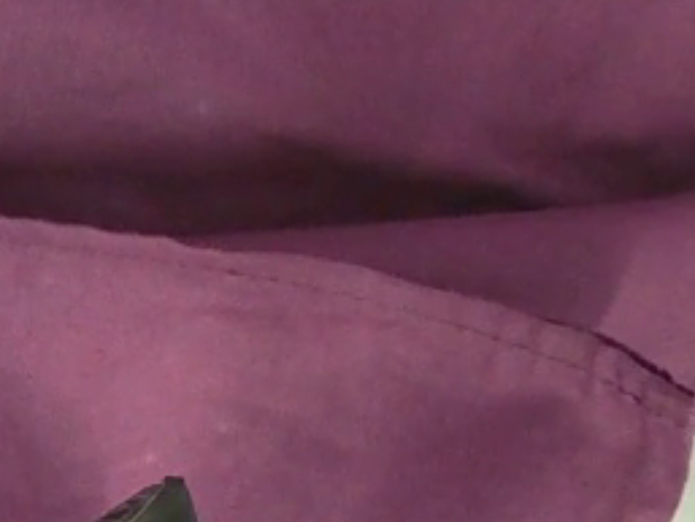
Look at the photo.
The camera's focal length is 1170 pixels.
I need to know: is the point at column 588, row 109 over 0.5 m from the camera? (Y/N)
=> N
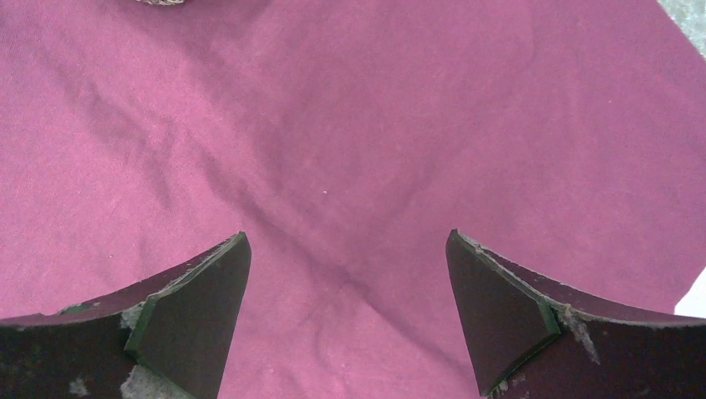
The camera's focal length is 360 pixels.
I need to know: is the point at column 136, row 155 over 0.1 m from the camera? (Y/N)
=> Y
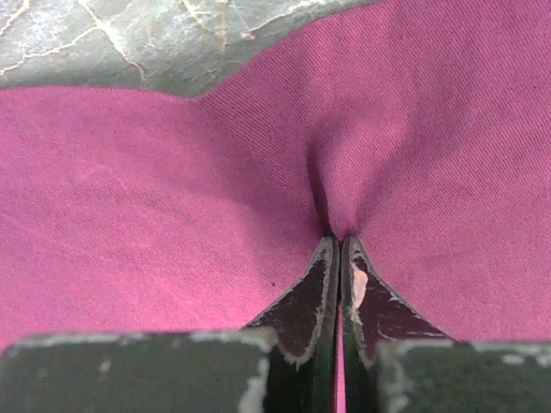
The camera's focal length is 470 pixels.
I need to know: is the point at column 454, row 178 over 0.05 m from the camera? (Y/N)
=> Y
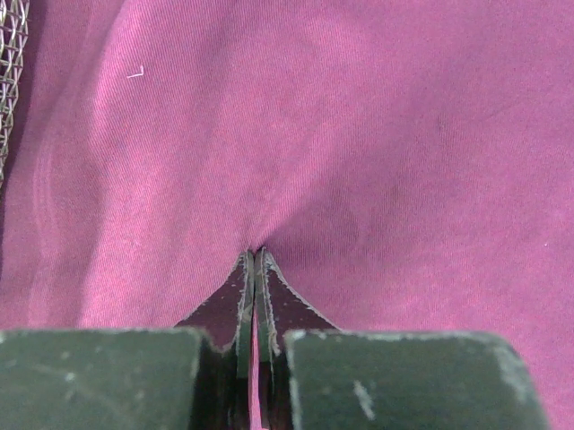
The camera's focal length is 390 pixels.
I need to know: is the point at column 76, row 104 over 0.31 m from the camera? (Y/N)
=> N
